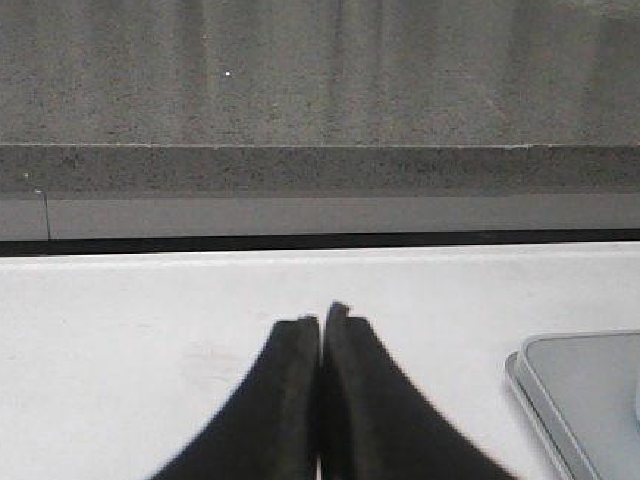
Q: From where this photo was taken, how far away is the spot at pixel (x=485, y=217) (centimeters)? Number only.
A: 61.8
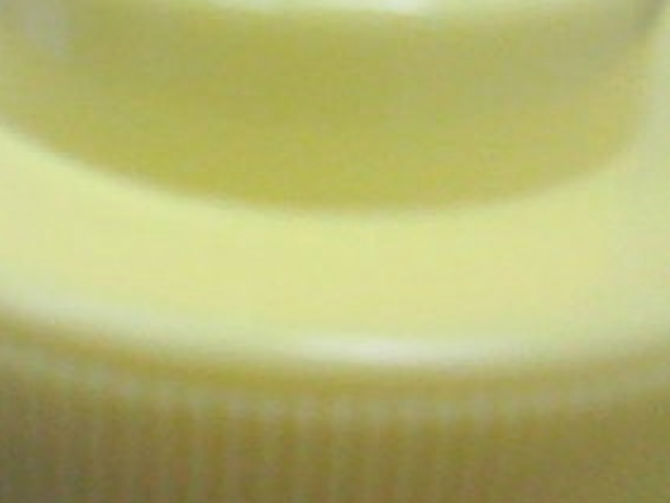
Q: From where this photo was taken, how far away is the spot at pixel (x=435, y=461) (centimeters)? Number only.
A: 4.9
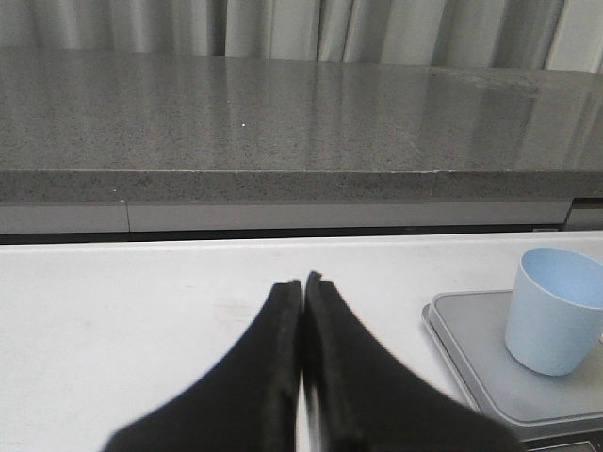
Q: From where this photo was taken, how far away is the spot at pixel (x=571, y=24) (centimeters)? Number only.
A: 115.8
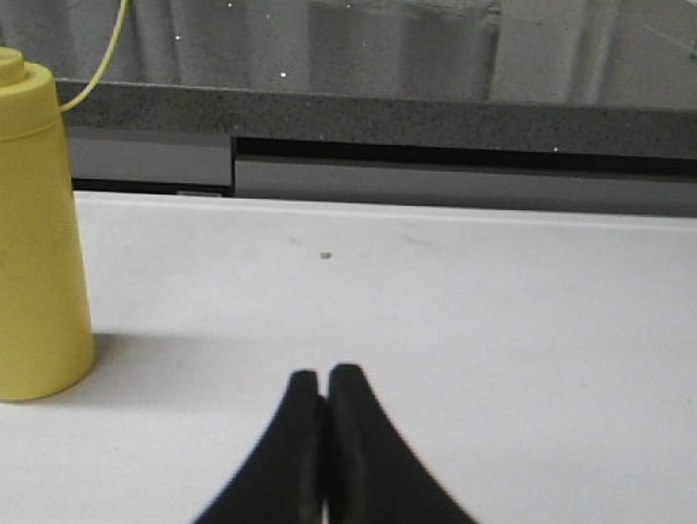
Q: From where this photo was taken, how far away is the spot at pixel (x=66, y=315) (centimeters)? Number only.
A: 35.1
